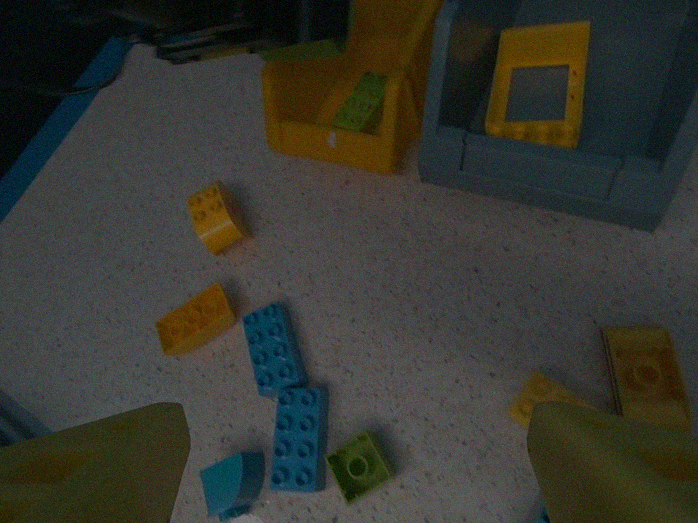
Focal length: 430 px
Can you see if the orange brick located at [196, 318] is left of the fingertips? yep
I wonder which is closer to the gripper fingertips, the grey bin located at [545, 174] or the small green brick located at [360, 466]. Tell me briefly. My pick is the small green brick.
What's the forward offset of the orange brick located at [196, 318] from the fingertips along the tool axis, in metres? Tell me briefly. Estimated 0.220 m.
